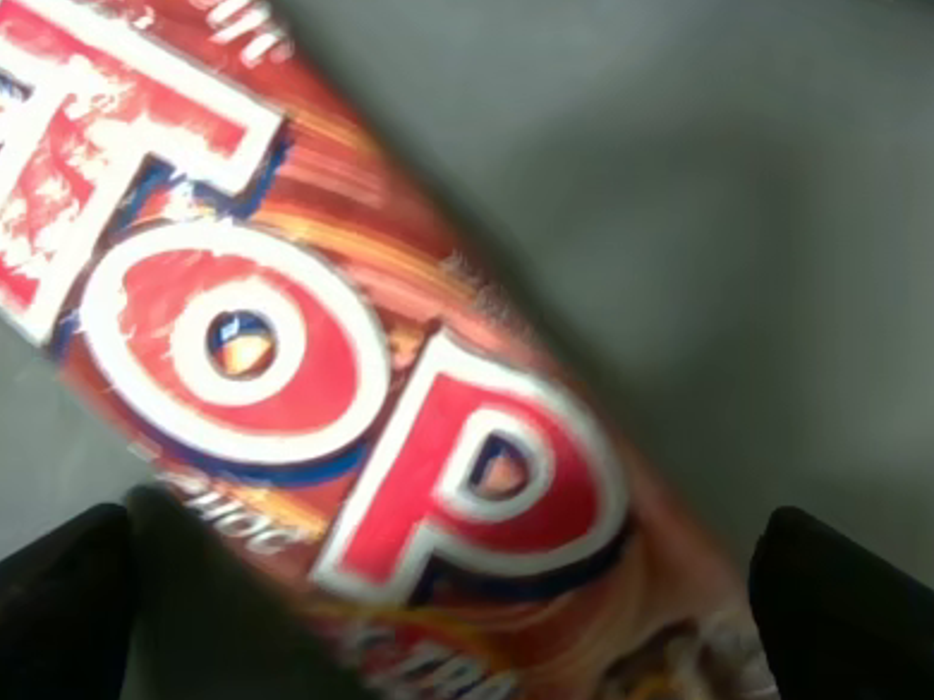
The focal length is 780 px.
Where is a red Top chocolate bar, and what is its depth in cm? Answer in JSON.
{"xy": [58, 94], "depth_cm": 8.0}
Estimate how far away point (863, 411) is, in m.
0.12
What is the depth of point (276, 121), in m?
0.08
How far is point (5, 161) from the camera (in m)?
0.08
